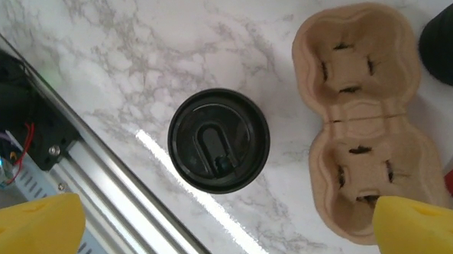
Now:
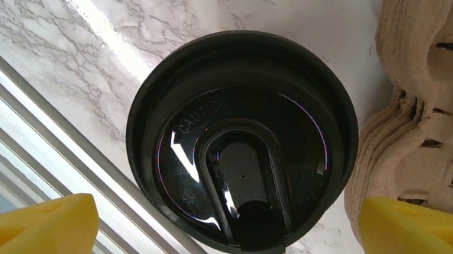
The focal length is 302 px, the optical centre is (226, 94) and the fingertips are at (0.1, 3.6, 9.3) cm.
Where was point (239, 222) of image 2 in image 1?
[215, 167]
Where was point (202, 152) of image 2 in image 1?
[195, 136]
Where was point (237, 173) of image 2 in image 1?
[211, 142]
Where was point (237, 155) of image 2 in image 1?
[210, 134]
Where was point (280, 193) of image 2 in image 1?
[230, 148]
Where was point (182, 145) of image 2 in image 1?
[187, 135]
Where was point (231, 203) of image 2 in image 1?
[210, 158]
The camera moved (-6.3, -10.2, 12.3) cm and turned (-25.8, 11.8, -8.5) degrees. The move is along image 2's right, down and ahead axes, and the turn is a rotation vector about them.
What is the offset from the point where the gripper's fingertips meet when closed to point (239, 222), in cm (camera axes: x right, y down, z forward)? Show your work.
Match in image 1: (215, 167)
Lens distortion: small
With the camera's turn undone = (215, 167) rotated by (25.8, -11.8, 8.5) degrees = (150, 21)
Shift in y = 21 − 222 = -201 px
Pixels from centre = 21 − 94 = -73 px
Depth = (focal length × move down − pixels from centre × move ahead) / shift = (302 × (-10.2) − (-73) × 12.3) / (-201) = (-3080.4 − (-897.9)) / (-201) = -2182.5 / (-201) = 10.9 cm
Right of the camera = (x − centre x) × depth / focal length = (239 − 226) × 10.9 / 302 = 0.5 cm
Down from the camera = (y − centre y) × depth / focal length = (222 − 94) × 10.9 / 302 = 4.6 cm
From the fingertips = (right, down, depth) − fingertips = (0.5, 4.6, 10.9) − (0.1, 3.6, 9.3) = (0.4, 1.0, 1.6) cm
Between the fingers? maybe
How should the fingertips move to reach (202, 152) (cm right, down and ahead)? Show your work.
Match in image 1: (195, 136)
Lens distortion: small
With the camera's turn undone = (195, 136) rotated by (25.8, -11.8, 8.5) degrees = (130, -16)
Shift in y = -16 − 152 = -168 px
Pixels from centre = -16 − 94 = -110 px
Depth = (focal length × move down − pixels from centre × move ahead) / shift = (302 × (-10.2) − (-110) × 12.3) / (-168) = (-3080.4 − (-1353)) / (-168) = -1727.4 / (-168) = 10.3 cm
Right of the camera = (x − centre x) × depth / focal length = (202 − 226) × 10.3 / 302 = -0.8 cm
Down from the camera = (y − centre y) × depth / focal length = (152 − 94) × 10.3 / 302 = 2.0 cm
From the fingertips = (right, down, depth) − fingertips = (-0.8, 2.0, 10.3) − (0.1, 3.6, 9.3) = (-0.9, -1.6, 1.0) cm
Between the fingers? no
